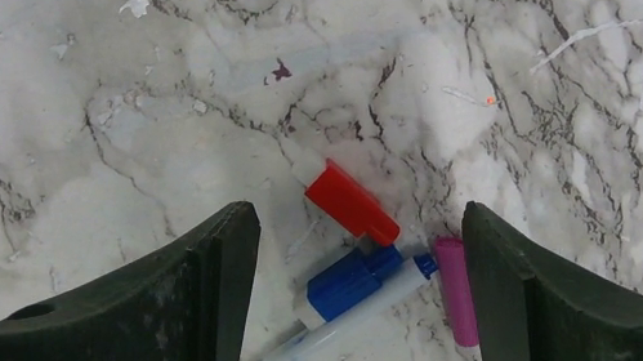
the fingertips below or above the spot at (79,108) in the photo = Below.
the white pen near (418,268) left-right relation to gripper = Right.
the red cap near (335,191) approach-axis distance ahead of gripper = 1 cm.
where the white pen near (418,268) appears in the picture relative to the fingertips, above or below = Below.
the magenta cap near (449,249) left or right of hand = Right.
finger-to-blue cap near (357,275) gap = 3 cm.
